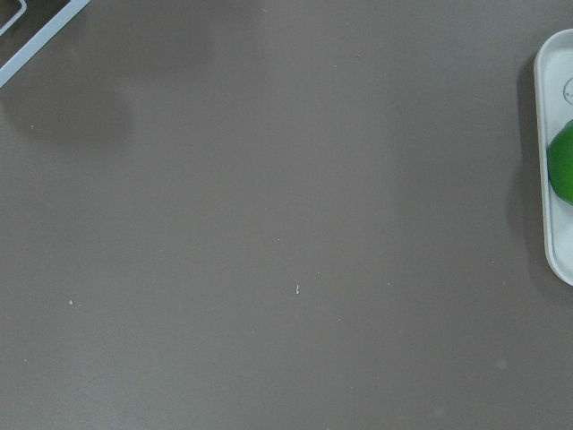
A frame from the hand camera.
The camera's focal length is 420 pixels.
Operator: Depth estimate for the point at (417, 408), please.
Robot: Approx. 34.0 cm
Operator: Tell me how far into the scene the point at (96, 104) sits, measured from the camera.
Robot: Approx. 35.6 cm
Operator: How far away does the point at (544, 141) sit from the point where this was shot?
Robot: Approx. 34.9 cm
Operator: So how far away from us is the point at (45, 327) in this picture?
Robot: Approx. 34.2 cm
